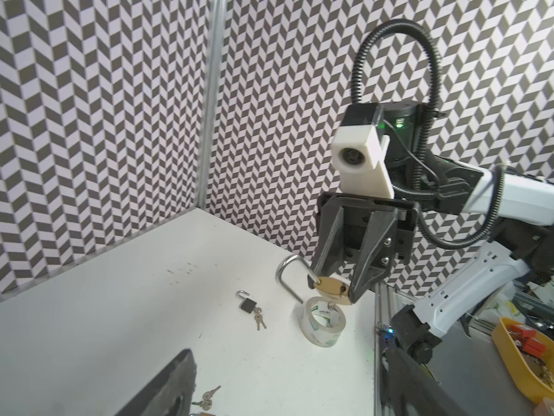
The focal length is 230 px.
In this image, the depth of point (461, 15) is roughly 54.5 cm.
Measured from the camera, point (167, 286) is 54.6 cm away.
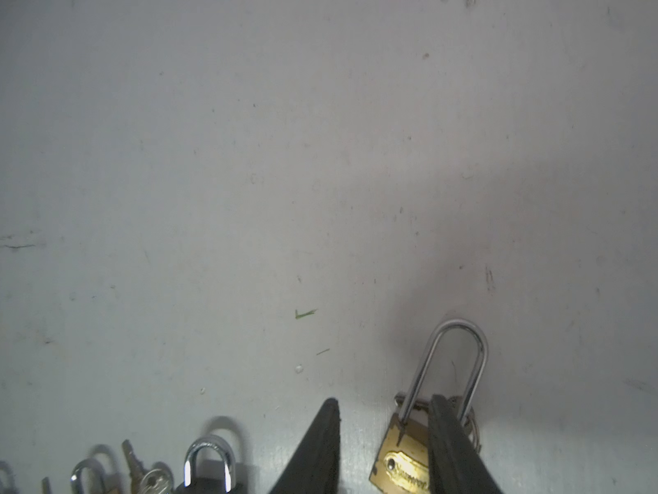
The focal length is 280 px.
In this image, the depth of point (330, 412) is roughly 8.3 cm.
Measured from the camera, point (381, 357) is 12.0 cm away.
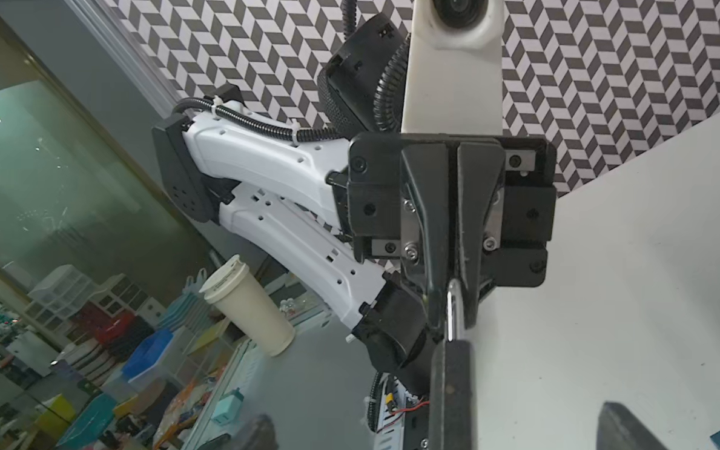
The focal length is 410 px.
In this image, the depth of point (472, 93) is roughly 17.4 cm.
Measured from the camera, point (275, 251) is 49.4 cm away.
